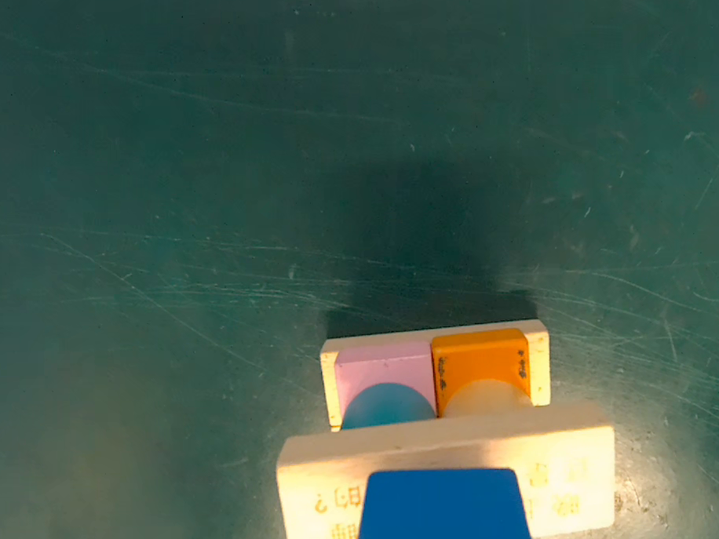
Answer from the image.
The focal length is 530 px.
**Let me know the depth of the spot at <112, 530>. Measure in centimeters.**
21.6 centimeters

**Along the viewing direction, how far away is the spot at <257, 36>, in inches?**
7.0 inches

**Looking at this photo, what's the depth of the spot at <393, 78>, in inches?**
6.8 inches

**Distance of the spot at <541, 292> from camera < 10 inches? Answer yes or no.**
yes

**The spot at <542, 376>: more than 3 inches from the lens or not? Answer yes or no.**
yes

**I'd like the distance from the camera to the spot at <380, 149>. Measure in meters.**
0.178 meters

